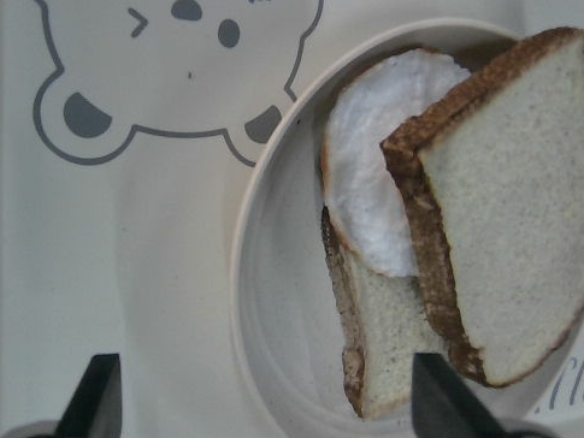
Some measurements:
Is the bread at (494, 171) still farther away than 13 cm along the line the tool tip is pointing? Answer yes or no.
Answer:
no
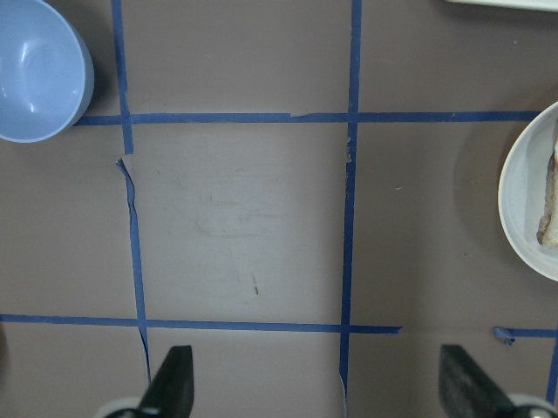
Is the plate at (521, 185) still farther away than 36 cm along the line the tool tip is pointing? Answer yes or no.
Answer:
no
